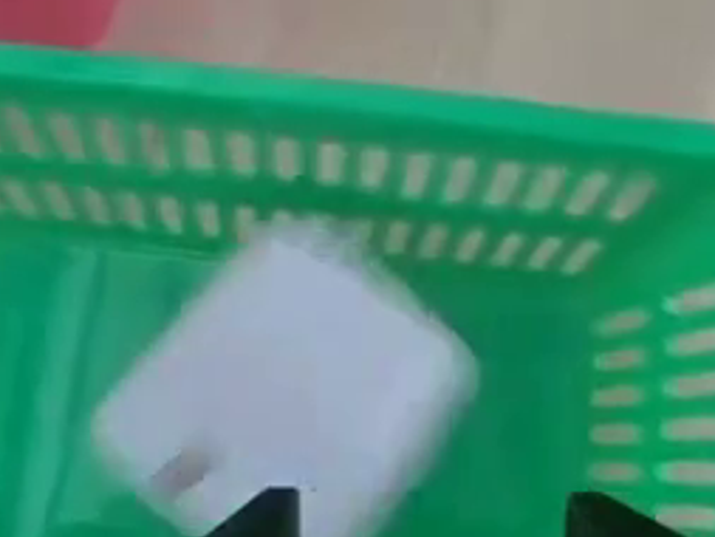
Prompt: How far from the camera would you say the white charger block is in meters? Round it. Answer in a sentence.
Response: The depth of the white charger block is 0.15 meters.

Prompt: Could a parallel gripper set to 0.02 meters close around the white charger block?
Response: No

